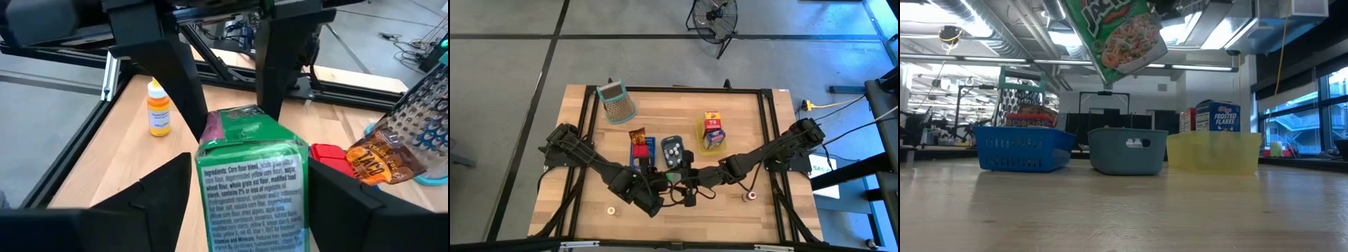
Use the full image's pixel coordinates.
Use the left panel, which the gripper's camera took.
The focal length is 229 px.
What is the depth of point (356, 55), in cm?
288.0
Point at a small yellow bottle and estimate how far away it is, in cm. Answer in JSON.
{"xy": [159, 108], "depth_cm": 35.3}
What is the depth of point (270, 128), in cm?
9.6
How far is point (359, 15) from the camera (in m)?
4.163
